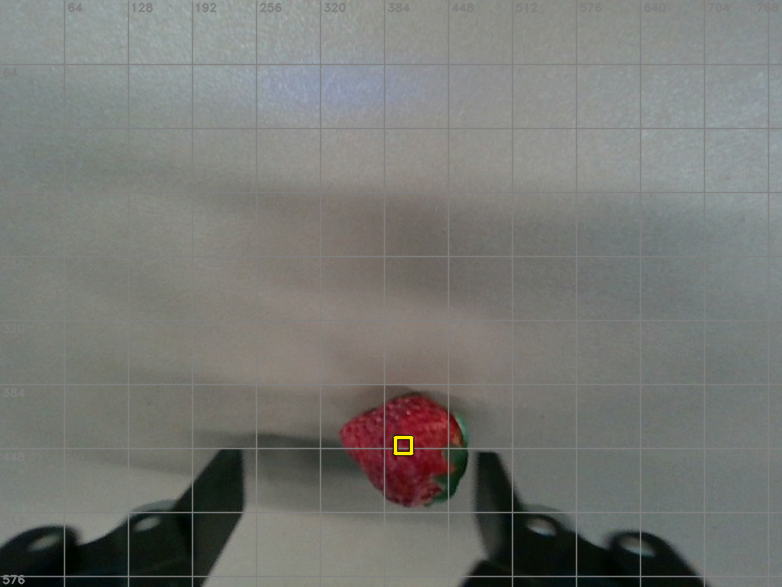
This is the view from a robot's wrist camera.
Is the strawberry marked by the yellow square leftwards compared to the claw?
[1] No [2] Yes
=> 1
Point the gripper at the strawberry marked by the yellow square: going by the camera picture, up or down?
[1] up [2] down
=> 1
